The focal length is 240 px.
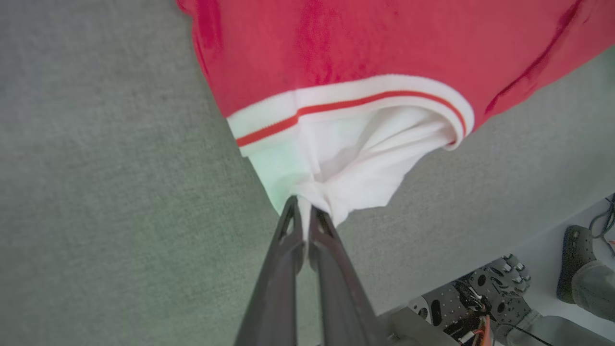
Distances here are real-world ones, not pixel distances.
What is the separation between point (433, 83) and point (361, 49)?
4.8 centimetres

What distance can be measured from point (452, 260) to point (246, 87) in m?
0.176

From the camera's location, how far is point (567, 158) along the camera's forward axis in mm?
173

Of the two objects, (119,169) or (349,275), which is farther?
(119,169)

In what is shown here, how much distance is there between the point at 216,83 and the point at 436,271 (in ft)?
0.601

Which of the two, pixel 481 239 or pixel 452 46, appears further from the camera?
pixel 481 239

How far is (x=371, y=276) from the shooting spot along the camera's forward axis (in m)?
0.151

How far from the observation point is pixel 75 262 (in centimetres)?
11.0

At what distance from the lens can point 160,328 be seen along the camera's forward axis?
0.125 metres

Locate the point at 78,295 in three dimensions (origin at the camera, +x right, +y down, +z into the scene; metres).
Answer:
(-0.117, 0.068, 0.112)

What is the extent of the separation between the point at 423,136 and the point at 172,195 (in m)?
0.141

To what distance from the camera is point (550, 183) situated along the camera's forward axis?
0.173 metres

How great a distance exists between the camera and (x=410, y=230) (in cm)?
15.1

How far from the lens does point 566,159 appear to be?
0.567 feet

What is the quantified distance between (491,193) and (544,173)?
0.053 m

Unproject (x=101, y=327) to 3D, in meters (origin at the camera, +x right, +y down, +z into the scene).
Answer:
(-0.110, 0.088, 0.118)

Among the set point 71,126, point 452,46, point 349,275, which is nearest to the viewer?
point 349,275

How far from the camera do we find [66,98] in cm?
9.9

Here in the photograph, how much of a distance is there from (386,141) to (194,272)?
0.127 meters

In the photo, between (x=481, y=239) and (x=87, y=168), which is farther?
(x=481, y=239)

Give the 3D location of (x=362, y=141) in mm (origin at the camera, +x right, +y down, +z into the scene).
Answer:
(30, -13, 130)

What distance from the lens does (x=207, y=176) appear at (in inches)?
4.59

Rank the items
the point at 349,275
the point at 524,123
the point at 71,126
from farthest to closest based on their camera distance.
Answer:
the point at 524,123
the point at 71,126
the point at 349,275
